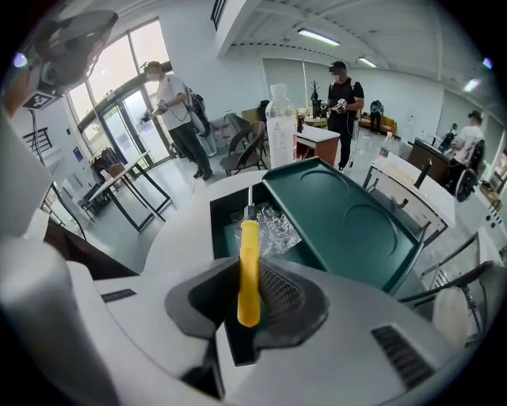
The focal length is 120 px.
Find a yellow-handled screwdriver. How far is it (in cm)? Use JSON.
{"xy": [249, 270], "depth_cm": 9.5}
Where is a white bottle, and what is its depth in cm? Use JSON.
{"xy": [280, 128], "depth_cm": 21.2}
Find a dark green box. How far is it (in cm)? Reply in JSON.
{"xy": [348, 213], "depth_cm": 14.3}
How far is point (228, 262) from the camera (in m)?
0.089
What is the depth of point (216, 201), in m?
0.226
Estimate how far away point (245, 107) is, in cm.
308.8
